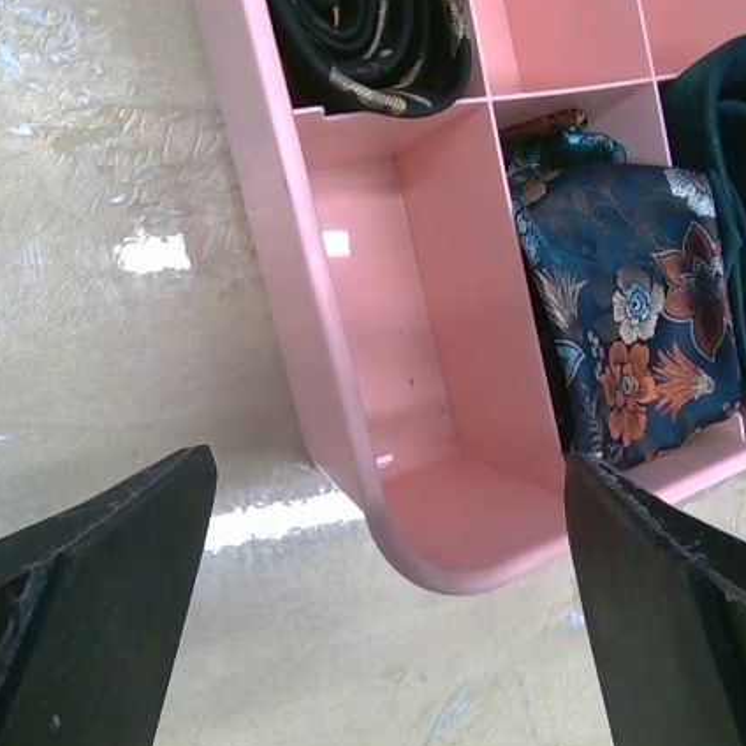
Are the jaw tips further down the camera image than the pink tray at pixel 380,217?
yes
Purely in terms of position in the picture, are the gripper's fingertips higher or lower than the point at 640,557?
higher
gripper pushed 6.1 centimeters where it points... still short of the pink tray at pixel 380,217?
yes
